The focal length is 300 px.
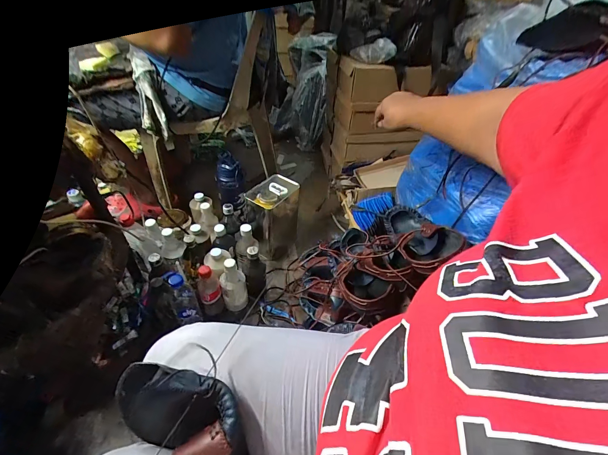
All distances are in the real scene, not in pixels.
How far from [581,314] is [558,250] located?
4.0 centimetres

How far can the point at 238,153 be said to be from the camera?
1.569 m

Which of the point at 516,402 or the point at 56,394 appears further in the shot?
the point at 56,394

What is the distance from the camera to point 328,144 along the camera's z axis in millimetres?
1326

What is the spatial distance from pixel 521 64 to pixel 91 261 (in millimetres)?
827

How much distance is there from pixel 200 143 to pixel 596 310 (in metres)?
1.583

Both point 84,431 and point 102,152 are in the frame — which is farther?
point 84,431

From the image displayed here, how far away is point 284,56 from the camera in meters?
1.519

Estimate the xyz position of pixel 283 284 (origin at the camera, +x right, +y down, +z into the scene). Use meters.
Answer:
(-0.065, 0.177, 0.941)

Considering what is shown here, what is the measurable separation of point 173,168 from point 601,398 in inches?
59.39

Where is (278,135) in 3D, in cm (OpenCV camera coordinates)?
(-12.9, -47.4, 154.7)

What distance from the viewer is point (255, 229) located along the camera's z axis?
0.991 meters

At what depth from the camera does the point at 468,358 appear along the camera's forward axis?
0.155 m

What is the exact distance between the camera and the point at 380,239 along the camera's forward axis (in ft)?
2.315

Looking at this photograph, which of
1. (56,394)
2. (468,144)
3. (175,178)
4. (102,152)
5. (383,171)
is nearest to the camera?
(468,144)

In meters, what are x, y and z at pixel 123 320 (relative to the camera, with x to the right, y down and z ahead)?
(-0.451, 0.232, 0.755)

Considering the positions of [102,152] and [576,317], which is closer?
[576,317]

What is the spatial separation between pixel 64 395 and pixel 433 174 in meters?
0.952

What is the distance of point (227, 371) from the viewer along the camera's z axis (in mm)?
330

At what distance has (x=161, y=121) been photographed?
0.797 metres

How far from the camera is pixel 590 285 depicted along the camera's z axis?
0.480 feet

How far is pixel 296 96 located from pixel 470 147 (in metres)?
1.176

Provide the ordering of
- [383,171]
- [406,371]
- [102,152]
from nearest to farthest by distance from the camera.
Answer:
[406,371] < [102,152] < [383,171]
